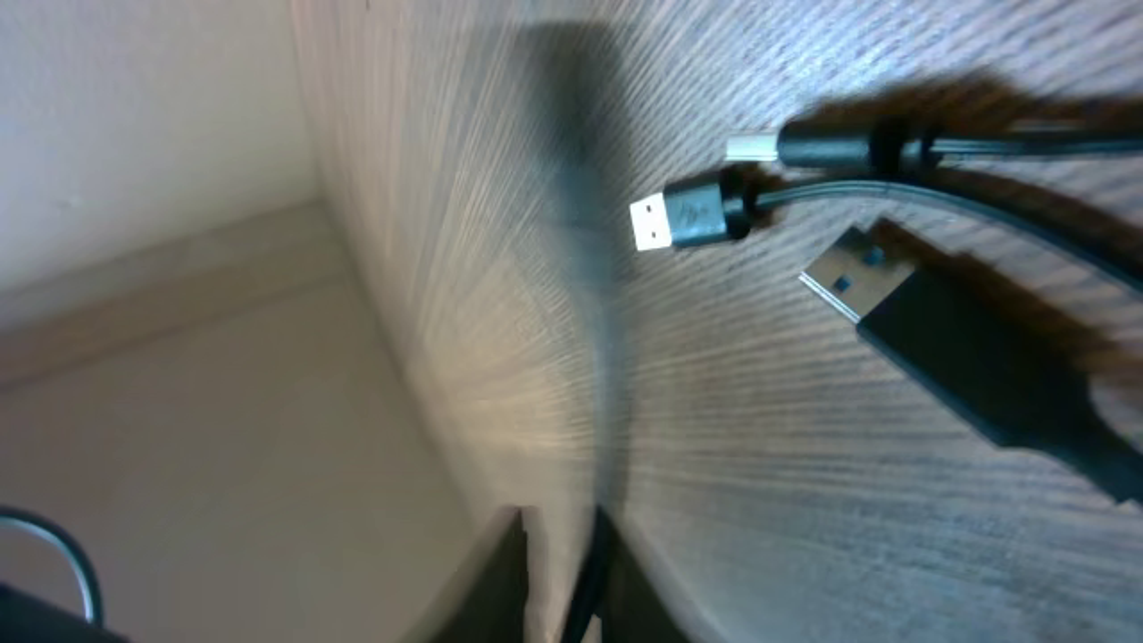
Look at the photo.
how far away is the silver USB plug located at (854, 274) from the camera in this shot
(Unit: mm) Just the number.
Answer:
97
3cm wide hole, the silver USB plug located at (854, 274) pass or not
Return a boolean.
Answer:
true
